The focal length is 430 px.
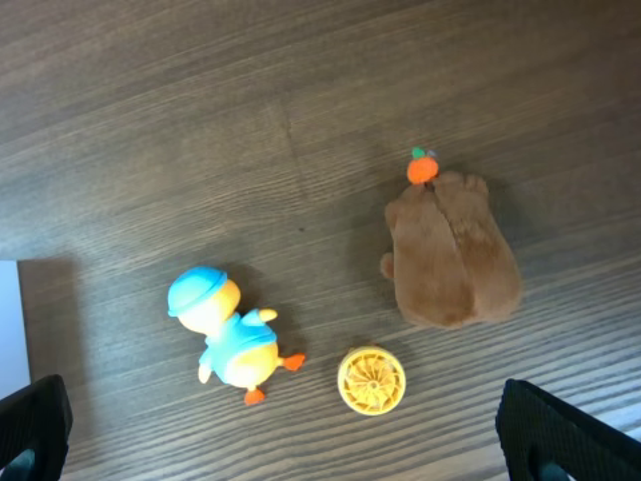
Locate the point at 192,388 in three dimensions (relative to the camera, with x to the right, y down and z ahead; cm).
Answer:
(-10.8, 12.5, 35.9)

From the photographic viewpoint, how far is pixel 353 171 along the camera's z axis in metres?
0.37

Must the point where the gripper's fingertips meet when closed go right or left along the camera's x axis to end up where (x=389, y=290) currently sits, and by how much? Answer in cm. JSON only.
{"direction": "right", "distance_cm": 6.3}

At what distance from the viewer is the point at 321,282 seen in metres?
0.36

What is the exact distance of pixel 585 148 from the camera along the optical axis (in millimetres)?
370

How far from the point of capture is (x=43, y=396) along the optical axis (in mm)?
81

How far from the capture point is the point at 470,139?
373 mm

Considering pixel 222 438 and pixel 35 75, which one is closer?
pixel 222 438

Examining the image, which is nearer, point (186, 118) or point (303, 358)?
point (303, 358)

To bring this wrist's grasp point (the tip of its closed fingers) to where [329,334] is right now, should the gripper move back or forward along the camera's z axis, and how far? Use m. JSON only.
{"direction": "forward", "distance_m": 0.267}

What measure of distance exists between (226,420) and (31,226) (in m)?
0.25

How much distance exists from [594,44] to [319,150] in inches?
9.66

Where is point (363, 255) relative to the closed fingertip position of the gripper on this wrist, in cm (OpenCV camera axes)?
(4.3, -2.2, 27.2)

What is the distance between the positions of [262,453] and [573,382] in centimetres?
25.5

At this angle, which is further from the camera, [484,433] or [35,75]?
[35,75]

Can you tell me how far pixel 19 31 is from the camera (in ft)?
1.27

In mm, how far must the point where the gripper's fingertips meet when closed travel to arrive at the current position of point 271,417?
287

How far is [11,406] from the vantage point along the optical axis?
0.07m

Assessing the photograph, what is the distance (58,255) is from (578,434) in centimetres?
40.6

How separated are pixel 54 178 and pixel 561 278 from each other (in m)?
0.45

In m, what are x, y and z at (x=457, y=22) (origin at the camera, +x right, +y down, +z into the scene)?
(0.117, -0.188, 0.381)

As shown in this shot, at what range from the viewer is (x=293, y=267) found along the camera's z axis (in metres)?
0.37

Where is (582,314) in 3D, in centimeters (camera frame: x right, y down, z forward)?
(20.8, 5.9, 36.0)

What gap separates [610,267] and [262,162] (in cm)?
29.6

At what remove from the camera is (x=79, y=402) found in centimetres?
35.9
